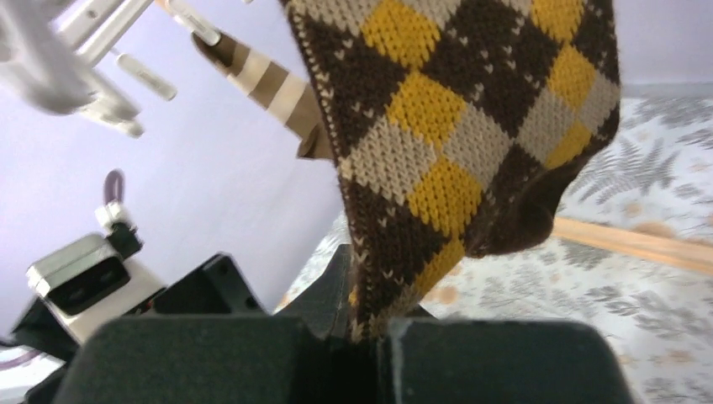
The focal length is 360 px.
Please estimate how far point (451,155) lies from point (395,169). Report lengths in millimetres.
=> Straight line: 14 mm.
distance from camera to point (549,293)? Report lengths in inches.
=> Estimated at 16.7 in.
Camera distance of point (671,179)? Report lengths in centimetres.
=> Maybe 39.0 cm.
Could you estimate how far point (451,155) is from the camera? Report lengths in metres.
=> The camera is 0.078 m from point (451,155).
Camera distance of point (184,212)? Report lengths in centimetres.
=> It's about 78.4 cm away.
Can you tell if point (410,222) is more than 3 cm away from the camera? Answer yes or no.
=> yes
